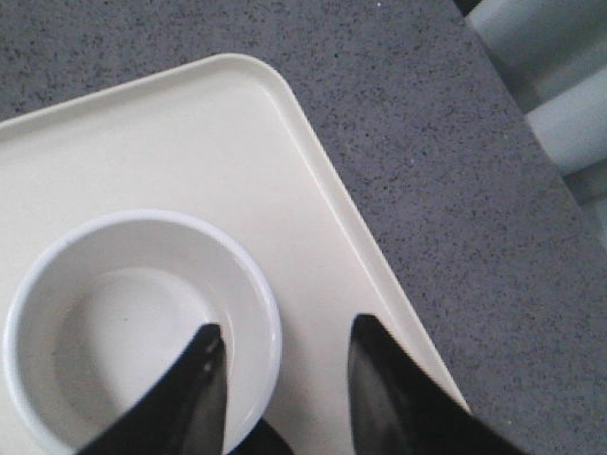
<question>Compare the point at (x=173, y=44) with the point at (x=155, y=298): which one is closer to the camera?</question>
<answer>The point at (x=155, y=298).</answer>
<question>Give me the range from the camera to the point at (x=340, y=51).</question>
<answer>Around 36.4 centimetres.</answer>
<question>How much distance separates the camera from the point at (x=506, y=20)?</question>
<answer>Around 40.0 centimetres.</answer>
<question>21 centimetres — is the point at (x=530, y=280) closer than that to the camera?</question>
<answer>No.</answer>
